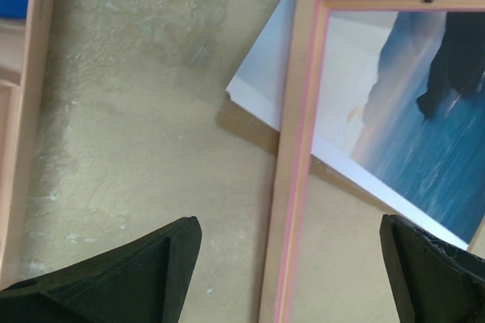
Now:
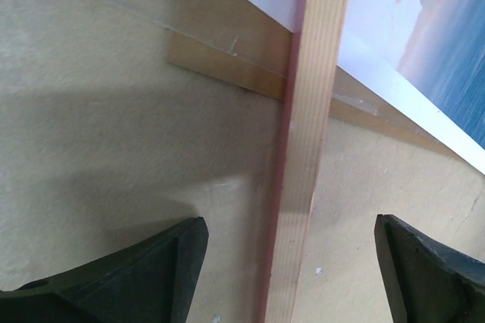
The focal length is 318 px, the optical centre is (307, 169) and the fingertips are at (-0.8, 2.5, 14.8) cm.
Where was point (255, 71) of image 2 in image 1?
[260, 137]
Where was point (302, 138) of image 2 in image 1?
[290, 180]
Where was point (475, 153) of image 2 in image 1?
[416, 213]
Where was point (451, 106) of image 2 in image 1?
[392, 180]
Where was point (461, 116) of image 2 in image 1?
[401, 188]
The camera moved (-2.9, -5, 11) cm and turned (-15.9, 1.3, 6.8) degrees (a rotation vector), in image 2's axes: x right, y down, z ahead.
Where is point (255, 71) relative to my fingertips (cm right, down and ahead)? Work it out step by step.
In image 1: (260, 137)
Lens distortion: small, but there's too little parallax to triangulate reliably
Estimated depth ≈ 13.9 cm
Right of the camera = (x - centre x) × depth / focal length = (255 - 307) × 13.9 / 318 = -2.3 cm
Down from the camera = (y - centre y) × depth / focal length = (71 - 169) × 13.9 / 318 = -4.3 cm
From the fingertips = (right, down, depth) - fingertips = (-2.3, -4.3, 13.9) - (-0.8, 2.5, 14.8) = (-1.5, -6.8, -0.9) cm
Would closing now pinch that exact spot? no
